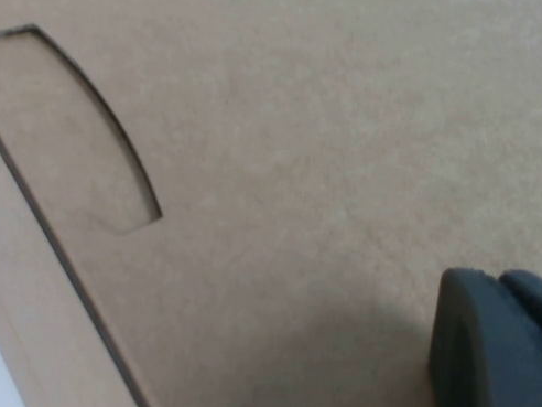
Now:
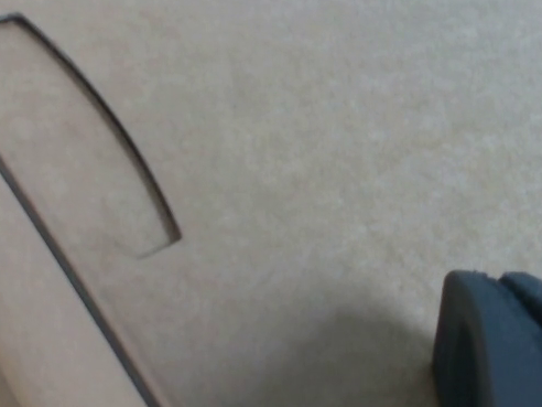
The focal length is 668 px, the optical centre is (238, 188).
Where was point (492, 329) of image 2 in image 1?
on the gripper
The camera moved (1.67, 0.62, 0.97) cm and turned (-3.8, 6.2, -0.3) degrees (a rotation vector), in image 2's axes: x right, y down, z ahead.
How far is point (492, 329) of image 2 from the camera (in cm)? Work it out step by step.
Match in image 1: it moves with the camera, so can't triangulate
Depth by eye: about 8.7 cm
